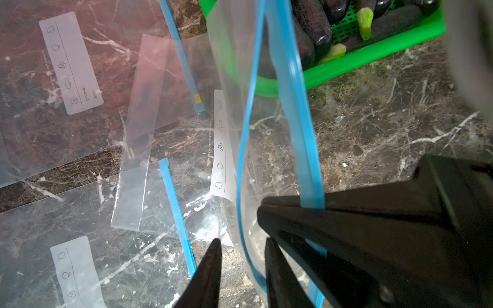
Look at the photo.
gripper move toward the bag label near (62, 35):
left by 0.269m / up by 0.114m / forward by 0.240m
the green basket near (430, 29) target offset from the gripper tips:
right by 0.205m / up by 0.112m / forward by 0.159m
